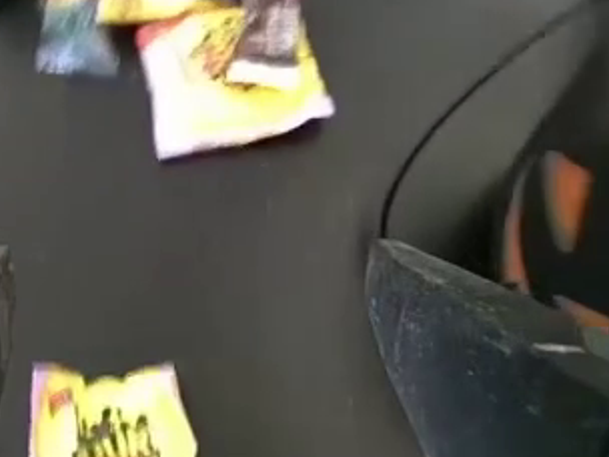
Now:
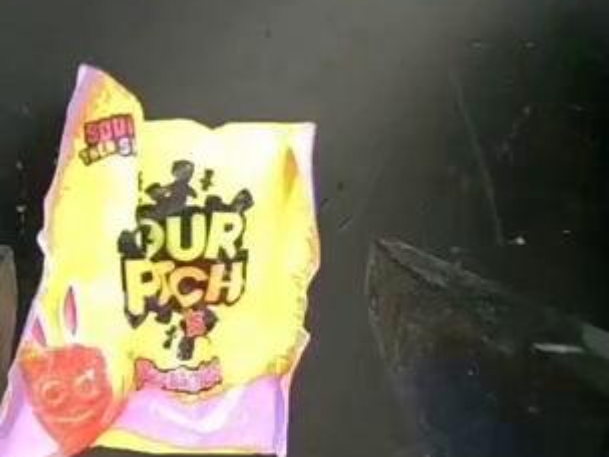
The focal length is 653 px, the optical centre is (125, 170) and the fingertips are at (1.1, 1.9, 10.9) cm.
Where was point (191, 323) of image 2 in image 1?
out of view
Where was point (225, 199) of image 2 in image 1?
[131, 423]
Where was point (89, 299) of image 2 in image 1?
out of view
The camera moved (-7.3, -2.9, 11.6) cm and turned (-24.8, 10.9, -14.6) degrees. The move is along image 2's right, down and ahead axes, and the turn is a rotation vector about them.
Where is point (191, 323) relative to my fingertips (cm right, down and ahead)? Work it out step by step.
Match in image 1: out of view, so can't triangulate
Estimated depth ≈ 13.3 cm
Right of the camera = (x − centre x) × depth / focal length = (191 − 125) × 13.3 / 653 = 1.3 cm
Down from the camera = (y − centre y) × depth / focal length = (323 − 170) × 13.3 / 653 = 3.1 cm
Offset = (right, down, depth) − fingertips = (1.3, 3.1, 13.3) − (1.1, 1.9, 10.9) = (0.2, 1.2, 2.4) cm
Is that point where the fingertips would close? no
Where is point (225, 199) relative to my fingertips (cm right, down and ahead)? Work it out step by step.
Match in image 1: (131, 423)
Lens distortion: small
Corrected for the turn = (131, 423) rotated by (24.8, -10.9, 14.6) degrees = (-18, 111)
Shift in x = -18 − 225 = -243 px
Pixels from centre = -18 − 125 = -143 px
Depth = (focal length × move right − pixels from centre × move ahead) / shift = (653 × (-7.3) − (-143) × 11.6) / (-243) = (-4766.9 − (-1658.8)) / (-243) = -3108.1 / (-243) = 12.8 cm
Right of the camera = (x − centre x) × depth / focal length = (225 − 125) × 12.8 / 653 = 2.0 cm
Down from the camera = (y − centre y) × depth / focal length = (199 − 170) × 12.8 / 653 = 0.6 cm
Offset = (right, down, depth) − fingertips = (2.0, 0.6, 12.8) − (1.1, 1.9, 10.9) = (0.9, -1.3, 1.9) cm
Is that point where the fingertips would close? no
